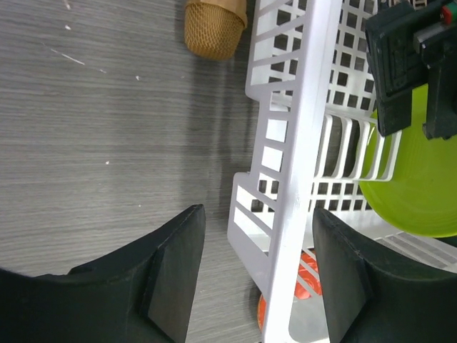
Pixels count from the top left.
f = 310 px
Are the parallel jaws to the right of the dish rack @ (316, 126)? -> No.
With the dish rack @ (316, 126) as the reference, is the green plate @ (446, 192) down or up on screen? -> Down.
Does a leftward translation of the gripper move it toward the green plate @ (446, 192)? -> No.
